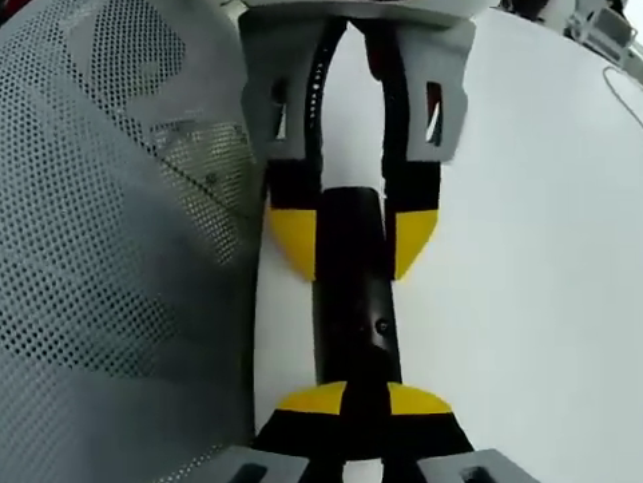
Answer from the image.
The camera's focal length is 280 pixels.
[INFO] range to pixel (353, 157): 19.8 cm
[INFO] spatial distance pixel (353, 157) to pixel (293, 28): 12.3 cm
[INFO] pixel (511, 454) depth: 10.2 cm
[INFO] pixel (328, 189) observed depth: 18.0 cm
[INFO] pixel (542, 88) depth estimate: 24.6 cm
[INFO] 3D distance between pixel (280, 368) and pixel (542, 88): 42.5 cm
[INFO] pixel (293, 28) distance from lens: 8.2 cm
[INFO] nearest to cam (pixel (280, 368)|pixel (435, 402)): pixel (435, 402)
